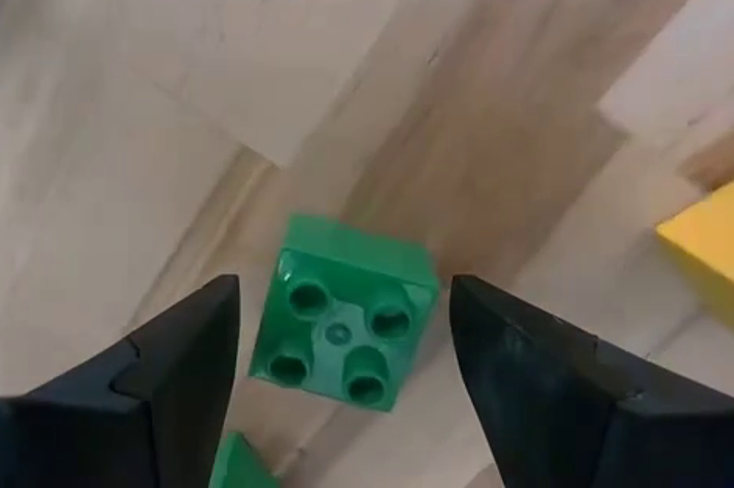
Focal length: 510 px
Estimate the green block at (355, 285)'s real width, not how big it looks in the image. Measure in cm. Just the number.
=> 3.0
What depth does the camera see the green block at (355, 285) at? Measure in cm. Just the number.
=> 9.4
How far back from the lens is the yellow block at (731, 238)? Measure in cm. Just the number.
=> 8.8
